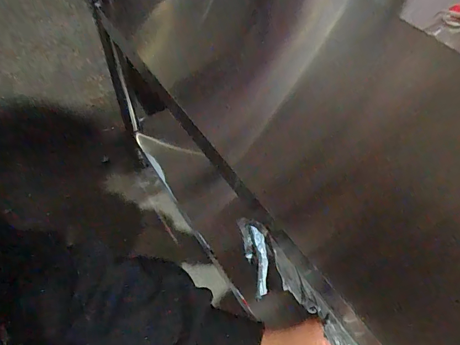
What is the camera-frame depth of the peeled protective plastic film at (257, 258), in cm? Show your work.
Opposite edges: (243, 218), (261, 298)
Actual span across the line of sight ≈ 9.0 cm
Span in the image = √((261 - 243)² + (298 - 218)²) = 82 px
Focal length ≈ 360 px
Distance = focal length × actual span / span in the image = 360 × 9.0 / 82 = 39.5 cm
